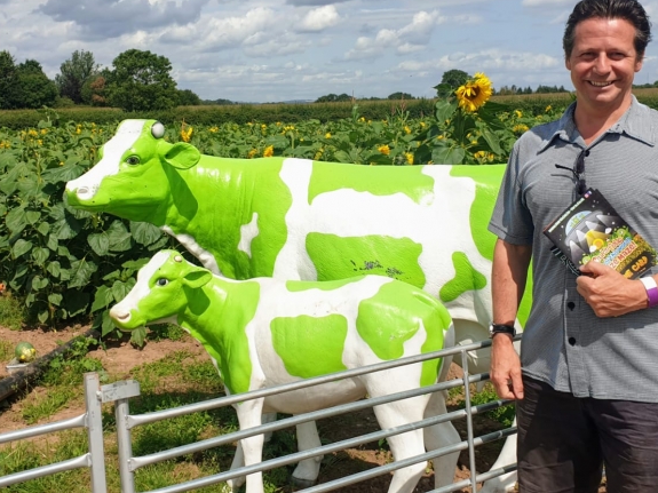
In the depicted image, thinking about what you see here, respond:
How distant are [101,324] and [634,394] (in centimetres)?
635

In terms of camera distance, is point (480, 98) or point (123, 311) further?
point (480, 98)

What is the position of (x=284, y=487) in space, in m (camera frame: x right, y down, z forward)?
(-0.29, 1.59, 5.03)

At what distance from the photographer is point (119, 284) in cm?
769

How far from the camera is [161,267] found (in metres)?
4.00

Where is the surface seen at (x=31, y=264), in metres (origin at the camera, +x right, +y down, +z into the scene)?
(-3.23, 0.20, 8.38)

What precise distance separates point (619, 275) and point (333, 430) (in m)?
3.82

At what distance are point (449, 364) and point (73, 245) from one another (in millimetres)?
5604

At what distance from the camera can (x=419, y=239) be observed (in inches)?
165

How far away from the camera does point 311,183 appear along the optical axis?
14.8 ft

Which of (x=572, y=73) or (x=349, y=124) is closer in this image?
(x=572, y=73)

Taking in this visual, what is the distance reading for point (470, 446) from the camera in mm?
3232

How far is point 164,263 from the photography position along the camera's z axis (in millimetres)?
4016

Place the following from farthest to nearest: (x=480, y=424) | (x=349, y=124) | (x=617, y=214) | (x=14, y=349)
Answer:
1. (x=349, y=124)
2. (x=14, y=349)
3. (x=480, y=424)
4. (x=617, y=214)

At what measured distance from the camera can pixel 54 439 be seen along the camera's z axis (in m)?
5.64

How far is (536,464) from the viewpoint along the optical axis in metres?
2.81

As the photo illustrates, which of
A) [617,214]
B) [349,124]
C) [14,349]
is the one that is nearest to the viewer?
[617,214]

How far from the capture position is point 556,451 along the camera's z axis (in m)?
2.75

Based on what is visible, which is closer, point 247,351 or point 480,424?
point 247,351

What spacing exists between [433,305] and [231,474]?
4.76 ft

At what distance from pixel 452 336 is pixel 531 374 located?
1123 millimetres

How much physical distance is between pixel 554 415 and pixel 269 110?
43025mm

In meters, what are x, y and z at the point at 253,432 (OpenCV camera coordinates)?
(-0.27, 0.68, 2.78)
